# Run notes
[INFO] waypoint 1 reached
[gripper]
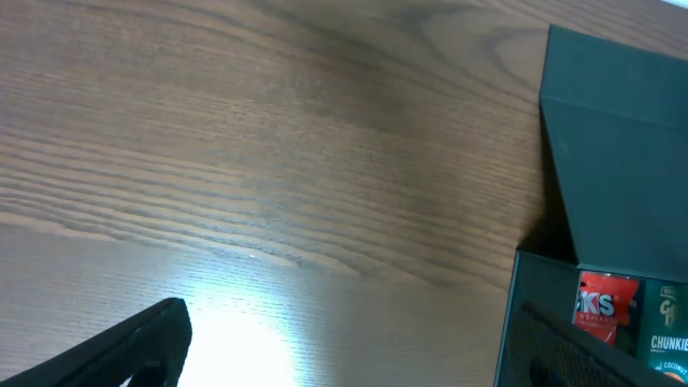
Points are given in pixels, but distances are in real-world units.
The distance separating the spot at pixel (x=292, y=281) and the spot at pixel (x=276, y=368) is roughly 8.4 cm.
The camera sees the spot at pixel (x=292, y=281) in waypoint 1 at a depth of 33.0 cm.
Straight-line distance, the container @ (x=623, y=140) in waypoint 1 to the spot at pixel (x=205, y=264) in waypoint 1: 44.4 cm.
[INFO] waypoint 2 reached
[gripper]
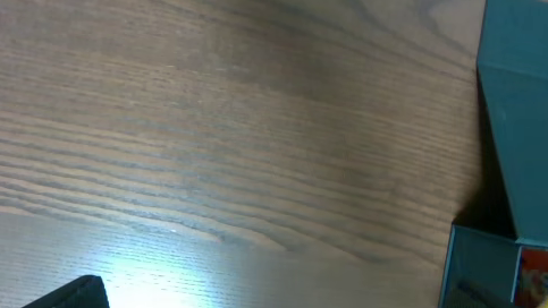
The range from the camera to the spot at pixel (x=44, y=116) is 30.4 cm.
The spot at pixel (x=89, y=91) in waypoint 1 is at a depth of 29.7 cm.
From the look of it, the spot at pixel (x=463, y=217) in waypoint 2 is 36.9 cm from the camera.
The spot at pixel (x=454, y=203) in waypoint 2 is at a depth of 36.7 cm.
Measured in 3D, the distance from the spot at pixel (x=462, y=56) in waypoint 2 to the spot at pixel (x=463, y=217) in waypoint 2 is 16.3 cm.
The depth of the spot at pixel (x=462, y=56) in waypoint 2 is 36.9 cm.
